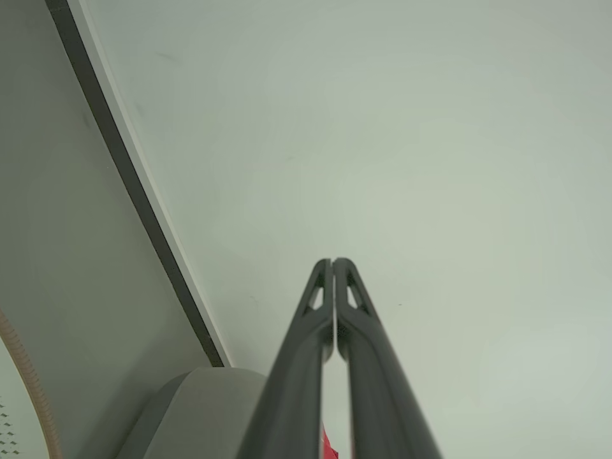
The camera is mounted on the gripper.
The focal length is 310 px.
Question: quick q: pixel (448, 320) under 1000 millimeters from the cam?
Options: No | Yes
Answer: Yes

Question: quick q: pixel (143, 303) under 1200 millimeters from the cam?
Options: No | Yes
Answer: Yes

Question: quick q: pixel (549, 284) under 1400 millimeters from the cam?
Options: Yes | No
Answer: Yes

